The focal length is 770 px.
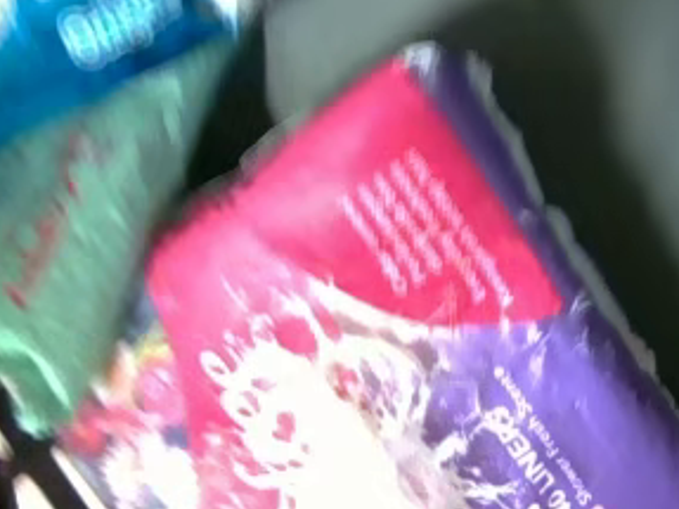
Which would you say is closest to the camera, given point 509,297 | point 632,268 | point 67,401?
point 509,297

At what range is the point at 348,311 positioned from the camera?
0.535 ft

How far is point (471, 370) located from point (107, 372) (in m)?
0.086

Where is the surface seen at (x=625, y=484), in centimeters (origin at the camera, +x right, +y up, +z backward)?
(6.0, -4.8, -15.9)

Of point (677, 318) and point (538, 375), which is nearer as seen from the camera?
point (538, 375)

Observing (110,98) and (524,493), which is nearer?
(524,493)

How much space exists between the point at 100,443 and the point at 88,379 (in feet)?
0.067

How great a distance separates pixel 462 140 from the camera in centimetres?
15.2

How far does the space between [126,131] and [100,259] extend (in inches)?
1.27

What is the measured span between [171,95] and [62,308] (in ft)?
0.191

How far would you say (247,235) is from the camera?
167 millimetres

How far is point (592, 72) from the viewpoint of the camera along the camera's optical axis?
19.9cm

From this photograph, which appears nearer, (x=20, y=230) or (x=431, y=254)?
(x=431, y=254)

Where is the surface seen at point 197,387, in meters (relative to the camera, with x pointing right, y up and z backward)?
(-0.032, -0.030, -0.179)

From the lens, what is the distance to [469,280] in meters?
0.156

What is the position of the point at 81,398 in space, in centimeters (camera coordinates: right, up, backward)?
(-5.9, -3.3, -18.1)

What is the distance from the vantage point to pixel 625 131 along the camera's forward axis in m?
0.201

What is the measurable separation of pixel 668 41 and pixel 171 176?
13.1cm

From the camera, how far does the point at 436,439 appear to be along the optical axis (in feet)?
0.540

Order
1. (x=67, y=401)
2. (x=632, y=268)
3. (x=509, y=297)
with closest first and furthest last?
(x=509, y=297) → (x=67, y=401) → (x=632, y=268)

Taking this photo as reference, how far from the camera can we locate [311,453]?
6.83 inches

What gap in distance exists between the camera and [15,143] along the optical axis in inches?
7.55

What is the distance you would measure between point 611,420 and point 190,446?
96mm
